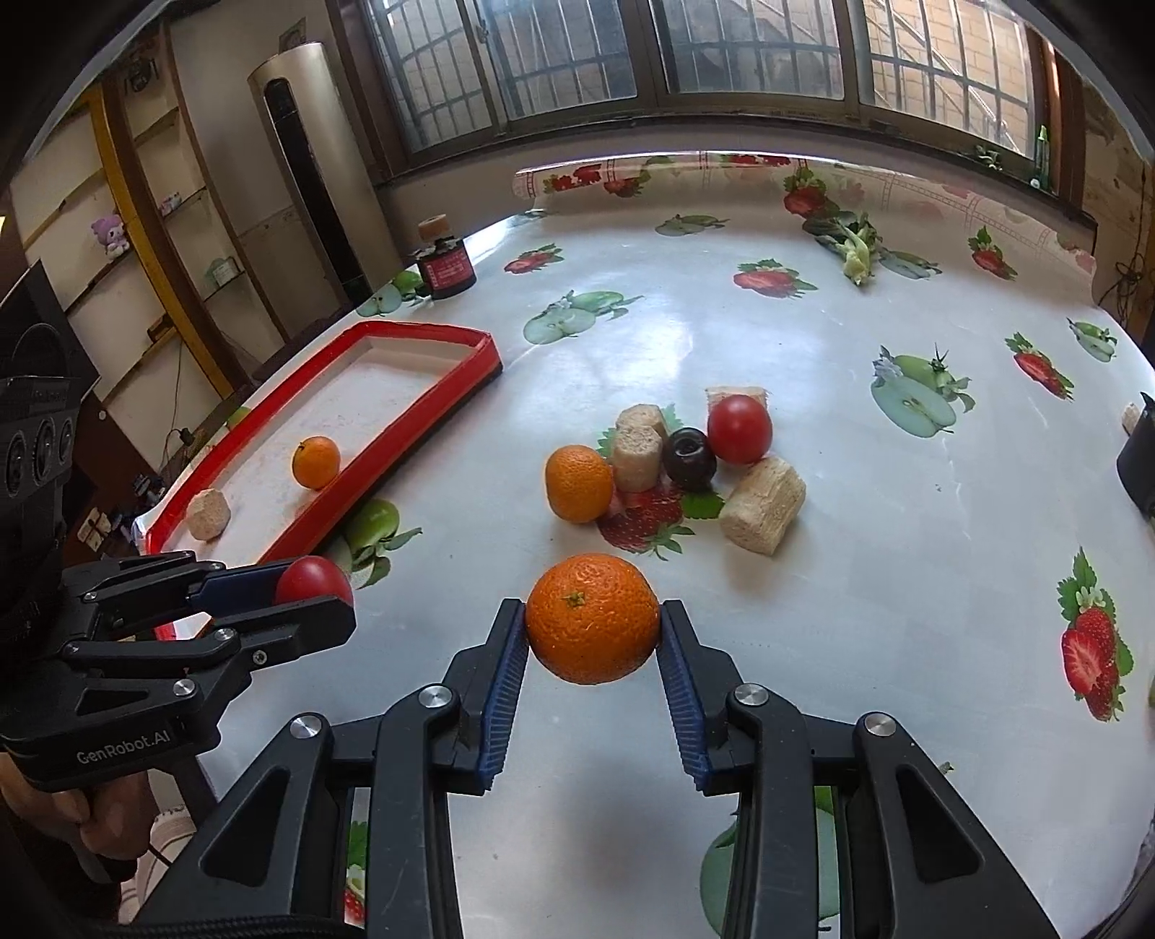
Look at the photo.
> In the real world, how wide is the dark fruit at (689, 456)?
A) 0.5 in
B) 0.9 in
B
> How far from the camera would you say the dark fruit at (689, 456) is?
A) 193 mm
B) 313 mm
A
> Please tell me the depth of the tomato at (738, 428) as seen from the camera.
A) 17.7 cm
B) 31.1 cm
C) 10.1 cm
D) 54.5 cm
A
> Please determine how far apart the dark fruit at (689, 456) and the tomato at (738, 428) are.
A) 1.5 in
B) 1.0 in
B
